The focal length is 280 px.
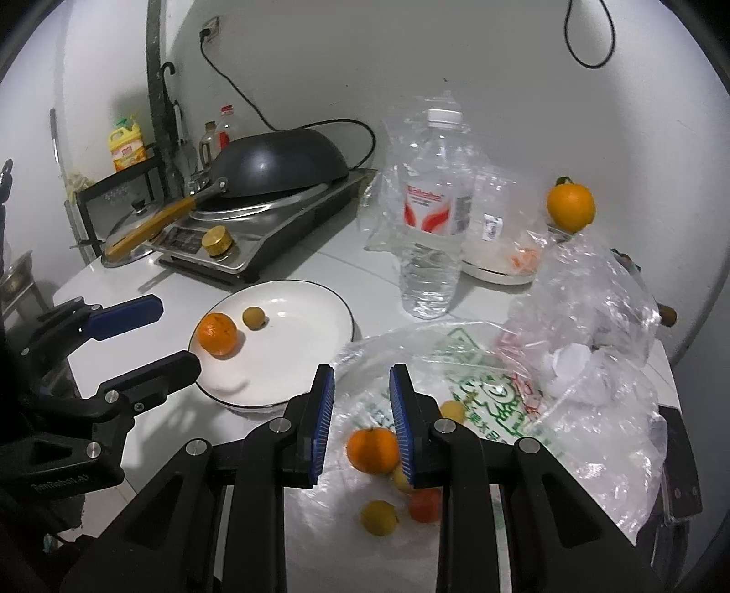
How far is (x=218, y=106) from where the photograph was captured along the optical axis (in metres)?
0.67

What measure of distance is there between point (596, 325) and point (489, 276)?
0.570 feet

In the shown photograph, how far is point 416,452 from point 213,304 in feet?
1.19

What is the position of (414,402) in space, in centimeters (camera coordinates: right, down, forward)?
(1.9, 3.6, 9.1)

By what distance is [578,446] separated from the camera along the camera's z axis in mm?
164

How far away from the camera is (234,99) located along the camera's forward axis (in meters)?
0.63

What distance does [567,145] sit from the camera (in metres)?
0.38

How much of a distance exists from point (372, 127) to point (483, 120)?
24.6 centimetres

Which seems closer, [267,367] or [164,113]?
[267,367]

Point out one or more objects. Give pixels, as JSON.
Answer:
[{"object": "clear plastic bag", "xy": [479, 365]}]

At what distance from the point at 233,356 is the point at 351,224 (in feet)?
1.16

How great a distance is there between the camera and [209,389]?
8.59 inches

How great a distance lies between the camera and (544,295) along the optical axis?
21.8cm

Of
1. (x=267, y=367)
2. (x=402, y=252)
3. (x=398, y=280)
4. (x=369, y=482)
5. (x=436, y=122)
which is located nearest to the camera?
(x=369, y=482)

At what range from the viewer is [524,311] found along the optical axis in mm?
235

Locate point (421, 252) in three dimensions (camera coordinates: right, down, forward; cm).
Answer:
(6.1, -4.5, 27.6)

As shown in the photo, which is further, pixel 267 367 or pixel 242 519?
pixel 267 367

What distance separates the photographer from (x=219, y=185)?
415 mm
